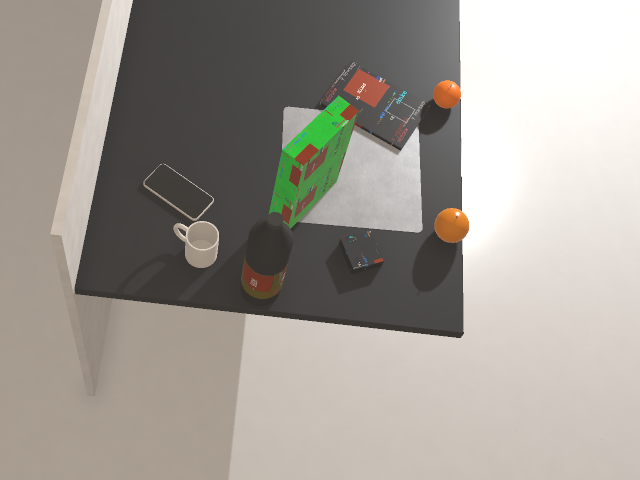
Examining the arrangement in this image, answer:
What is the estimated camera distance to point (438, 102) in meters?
2.27

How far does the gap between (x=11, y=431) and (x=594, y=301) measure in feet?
5.78

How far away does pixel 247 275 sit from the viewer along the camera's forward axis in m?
1.89

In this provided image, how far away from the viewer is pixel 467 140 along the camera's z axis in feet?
10.26

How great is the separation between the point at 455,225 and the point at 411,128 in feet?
1.01

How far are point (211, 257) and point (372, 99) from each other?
59.7 cm

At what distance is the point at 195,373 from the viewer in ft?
8.59

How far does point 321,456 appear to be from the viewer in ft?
8.40

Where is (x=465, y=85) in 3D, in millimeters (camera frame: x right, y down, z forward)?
(505, -536, 3235)

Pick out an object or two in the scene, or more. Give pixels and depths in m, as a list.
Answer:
- phone (178,192): 2.076 m
- mug (199,243): 2.030 m

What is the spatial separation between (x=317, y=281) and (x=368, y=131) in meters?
0.42

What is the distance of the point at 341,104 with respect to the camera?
75.14 inches

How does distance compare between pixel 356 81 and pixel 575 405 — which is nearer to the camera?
pixel 356 81

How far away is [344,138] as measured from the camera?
76.99 inches

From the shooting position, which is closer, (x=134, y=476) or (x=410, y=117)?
(x=410, y=117)

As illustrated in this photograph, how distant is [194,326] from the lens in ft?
8.79

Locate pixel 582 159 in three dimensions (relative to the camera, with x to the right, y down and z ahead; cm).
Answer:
(89.1, -27.3, 316.3)

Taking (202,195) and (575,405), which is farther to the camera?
(575,405)
